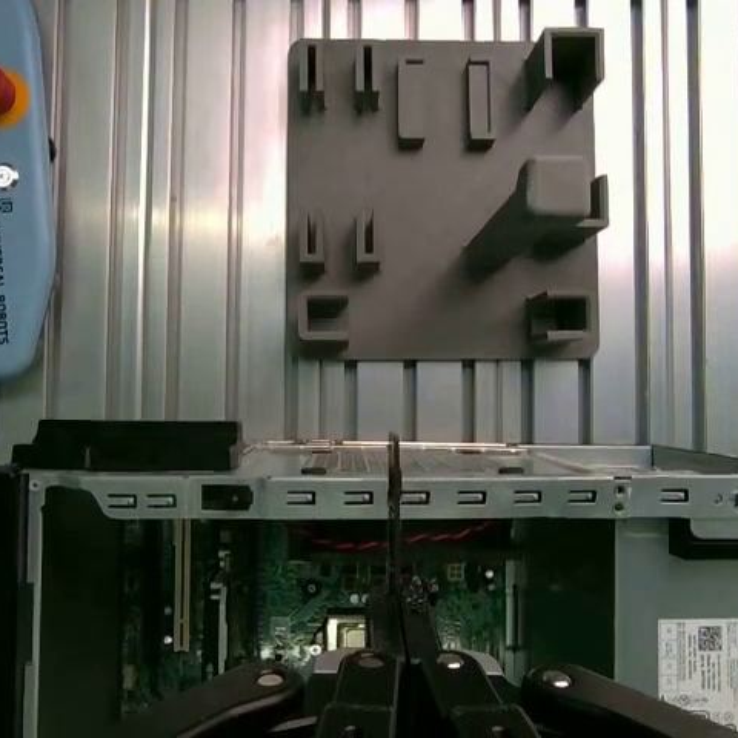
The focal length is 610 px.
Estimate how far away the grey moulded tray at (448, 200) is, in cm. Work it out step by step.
Actual size ≈ 20.4 cm
Edges: (288, 194), (606, 194)
Apparent size = 606 - 288 = 318 px
Depth = focal length * actual size / apparent size = 610 * 20.4 / 318 = 39.1 cm
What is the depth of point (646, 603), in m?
0.25
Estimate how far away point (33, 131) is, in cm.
37.2
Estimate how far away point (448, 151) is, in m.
0.41
